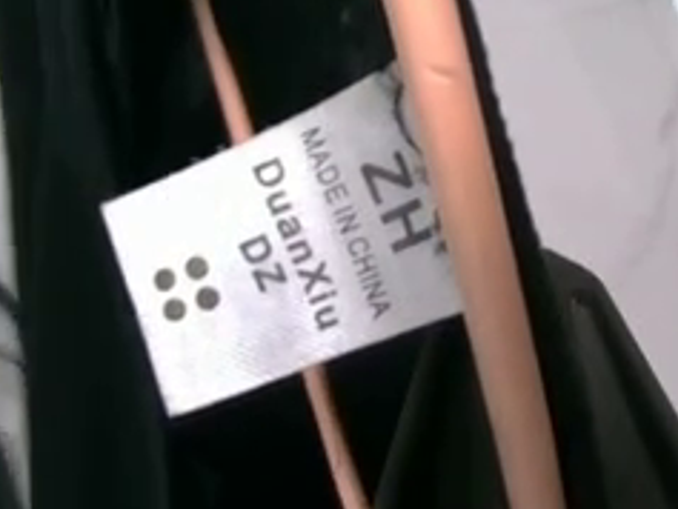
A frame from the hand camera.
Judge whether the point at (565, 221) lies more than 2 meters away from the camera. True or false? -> false
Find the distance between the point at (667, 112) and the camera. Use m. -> 1.50 meters
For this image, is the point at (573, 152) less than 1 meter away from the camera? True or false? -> false
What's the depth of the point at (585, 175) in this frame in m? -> 1.42 meters
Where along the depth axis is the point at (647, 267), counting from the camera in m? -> 1.38 meters
